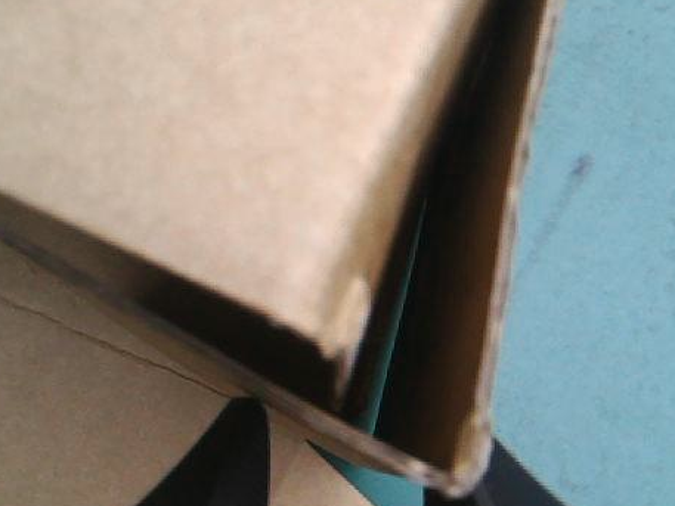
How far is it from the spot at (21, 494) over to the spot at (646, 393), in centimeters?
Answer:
21.2 centimeters
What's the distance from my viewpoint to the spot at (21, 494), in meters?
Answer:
0.235 meters
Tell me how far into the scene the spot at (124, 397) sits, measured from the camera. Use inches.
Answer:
9.6 inches
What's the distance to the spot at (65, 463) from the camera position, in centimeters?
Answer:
23.8 centimeters
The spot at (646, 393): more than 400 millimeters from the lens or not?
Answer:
No
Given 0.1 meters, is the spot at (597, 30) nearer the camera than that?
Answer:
No
